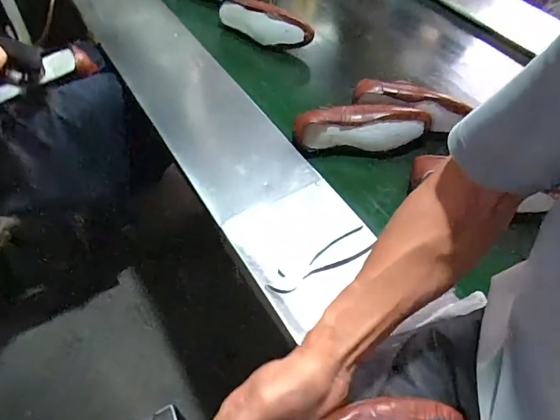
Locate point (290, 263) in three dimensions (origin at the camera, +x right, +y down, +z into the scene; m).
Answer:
(0.017, 0.088, 0.677)

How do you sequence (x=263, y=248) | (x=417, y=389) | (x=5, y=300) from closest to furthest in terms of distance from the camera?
1. (x=417, y=389)
2. (x=263, y=248)
3. (x=5, y=300)

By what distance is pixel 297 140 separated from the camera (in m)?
0.838

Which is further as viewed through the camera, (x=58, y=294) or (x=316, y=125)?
(x=58, y=294)

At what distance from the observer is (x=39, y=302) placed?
1206mm

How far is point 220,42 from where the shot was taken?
4.113 feet

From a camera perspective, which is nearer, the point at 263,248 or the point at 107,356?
the point at 263,248

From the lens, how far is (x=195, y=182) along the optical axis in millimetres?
765

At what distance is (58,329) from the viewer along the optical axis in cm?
123.9

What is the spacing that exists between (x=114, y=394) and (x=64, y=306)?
31.3cm

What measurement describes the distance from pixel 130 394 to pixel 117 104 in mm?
893

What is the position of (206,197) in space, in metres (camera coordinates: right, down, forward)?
(-0.135, -0.023, 0.754)

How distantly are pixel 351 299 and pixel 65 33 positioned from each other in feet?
4.562

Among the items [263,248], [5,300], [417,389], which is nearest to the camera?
[417,389]

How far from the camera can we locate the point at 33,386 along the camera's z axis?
118.9 cm

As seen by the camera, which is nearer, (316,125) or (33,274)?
(316,125)

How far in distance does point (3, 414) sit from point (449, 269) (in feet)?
4.245

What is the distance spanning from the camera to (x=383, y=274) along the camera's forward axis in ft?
1.224

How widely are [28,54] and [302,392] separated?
2.985 ft

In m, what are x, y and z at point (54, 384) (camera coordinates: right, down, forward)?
(-0.667, 0.516, 1.219)

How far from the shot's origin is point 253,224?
0.718m

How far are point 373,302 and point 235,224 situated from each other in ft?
1.255

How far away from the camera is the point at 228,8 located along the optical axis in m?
1.106
